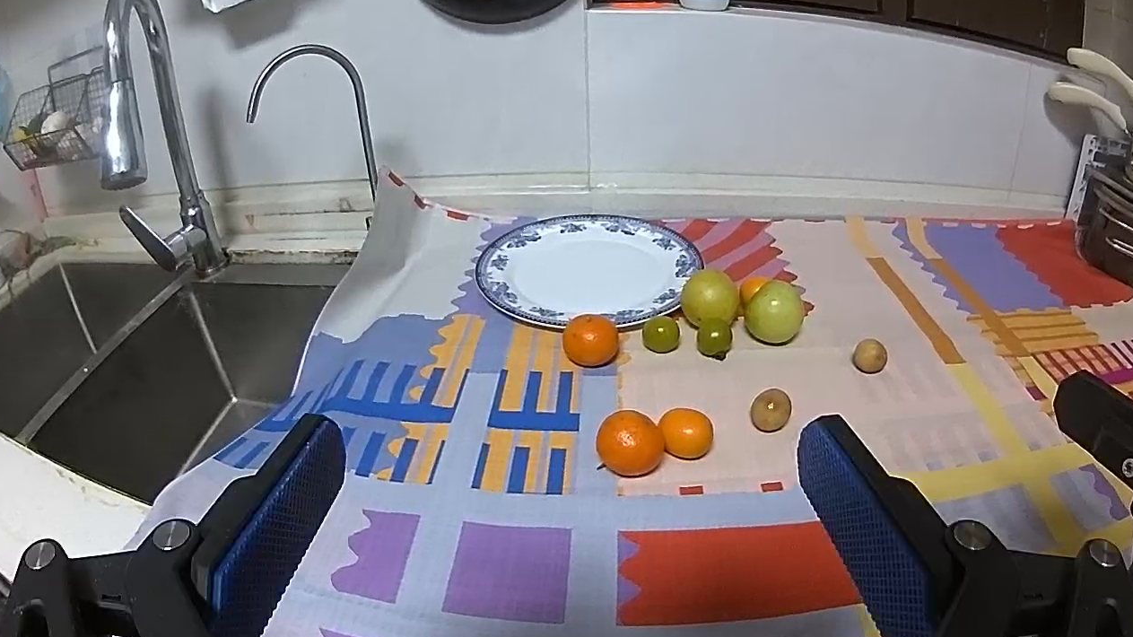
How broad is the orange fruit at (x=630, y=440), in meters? ~0.039 meters
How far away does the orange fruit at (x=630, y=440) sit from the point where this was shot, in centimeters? ~30.5 centimeters
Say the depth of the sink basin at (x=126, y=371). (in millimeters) ~468 millimeters
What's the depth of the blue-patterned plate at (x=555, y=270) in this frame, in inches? ~21.3 inches
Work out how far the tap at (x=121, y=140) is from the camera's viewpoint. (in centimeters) ~34.1 centimeters
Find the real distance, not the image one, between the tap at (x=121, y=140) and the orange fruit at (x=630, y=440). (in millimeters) ~462 millimeters
